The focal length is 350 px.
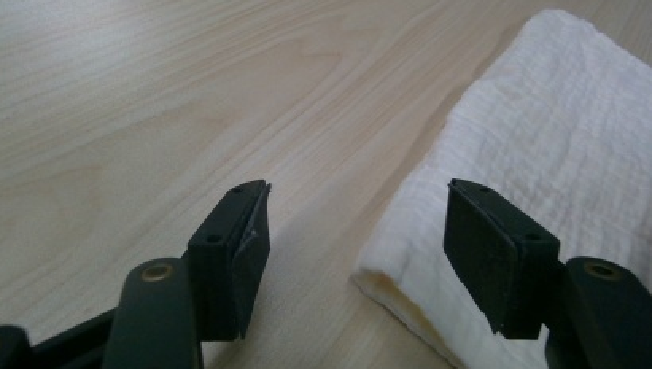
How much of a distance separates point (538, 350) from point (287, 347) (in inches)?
3.81

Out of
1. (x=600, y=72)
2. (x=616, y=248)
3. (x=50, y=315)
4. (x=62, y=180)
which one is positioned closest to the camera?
(x=50, y=315)

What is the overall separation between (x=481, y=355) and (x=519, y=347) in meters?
0.017

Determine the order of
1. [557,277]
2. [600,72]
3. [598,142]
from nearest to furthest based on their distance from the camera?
[557,277]
[598,142]
[600,72]

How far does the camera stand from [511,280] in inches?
2.72

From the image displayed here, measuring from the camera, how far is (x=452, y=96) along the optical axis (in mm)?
202

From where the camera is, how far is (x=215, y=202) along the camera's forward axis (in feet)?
0.446

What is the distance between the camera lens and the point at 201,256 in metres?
0.069

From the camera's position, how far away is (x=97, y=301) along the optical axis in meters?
0.110

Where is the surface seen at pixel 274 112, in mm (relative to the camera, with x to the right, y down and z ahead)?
(-25, -35, 165)

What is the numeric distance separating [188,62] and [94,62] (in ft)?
0.132

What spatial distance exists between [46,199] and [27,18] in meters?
0.099

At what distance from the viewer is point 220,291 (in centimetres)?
7.0

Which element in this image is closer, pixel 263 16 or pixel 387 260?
pixel 387 260

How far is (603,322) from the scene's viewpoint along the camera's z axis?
5.3 cm

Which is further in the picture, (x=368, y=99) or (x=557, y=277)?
(x=368, y=99)

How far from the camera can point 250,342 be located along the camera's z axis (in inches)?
4.53

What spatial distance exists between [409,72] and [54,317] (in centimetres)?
19.7

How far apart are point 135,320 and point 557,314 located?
0.076 meters

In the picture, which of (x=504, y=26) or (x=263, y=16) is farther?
(x=504, y=26)

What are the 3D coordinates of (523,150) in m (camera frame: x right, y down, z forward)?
(0.107, -0.018, 0.185)

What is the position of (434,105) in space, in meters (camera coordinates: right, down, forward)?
(0.061, -0.044, 0.194)

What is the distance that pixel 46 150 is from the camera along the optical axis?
0.428 feet
